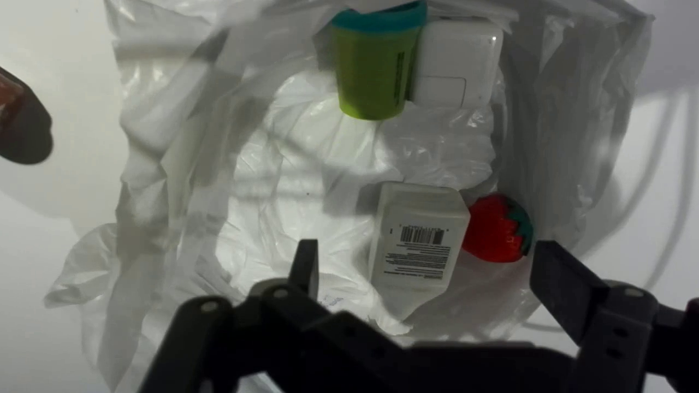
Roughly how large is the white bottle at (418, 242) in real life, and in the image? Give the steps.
True size ≈ 9.8 cm
Opposite edges: (405, 318), (428, 186)
Size in the image = √((428 − 405)² + (318 − 186)²) = 134 px
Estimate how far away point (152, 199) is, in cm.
17.4
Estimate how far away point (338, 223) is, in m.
0.282
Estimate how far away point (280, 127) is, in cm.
24.9
